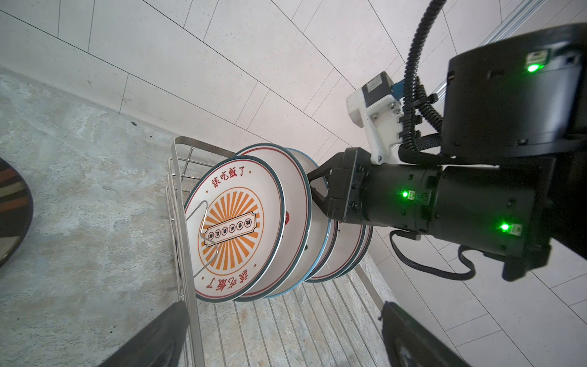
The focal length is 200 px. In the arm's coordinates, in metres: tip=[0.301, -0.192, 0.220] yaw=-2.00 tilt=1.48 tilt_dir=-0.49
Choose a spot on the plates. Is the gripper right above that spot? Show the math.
Plates: at (234, 228)
Where the gripper would land: below the picture
Offset right in the picture ≈ 0.001 m
Offset up in the picture ≈ 0.153 m
Picture right, in the arm's axes = (cos(yaw), sin(yaw)) = (cos(-2.00), sin(-2.00)) = (-0.416, -0.909)
Picture up, in the arm's axes = (-sin(yaw), cos(yaw)) = (0.909, -0.416)
Move = offset right * picture right + offset up * picture up = 0.001 * (-0.416, -0.909) + 0.153 * (0.909, -0.416) = (0.139, -0.065) m
Target = tip + move = (0.301, -0.192) + (0.139, -0.065) = (0.440, -0.257) m
Distance to move = sqrt(0.139^2 + (-0.065)^2) = 0.153 m
Lined up (within 0.02 m)? 0.153 >= 0.02, so no
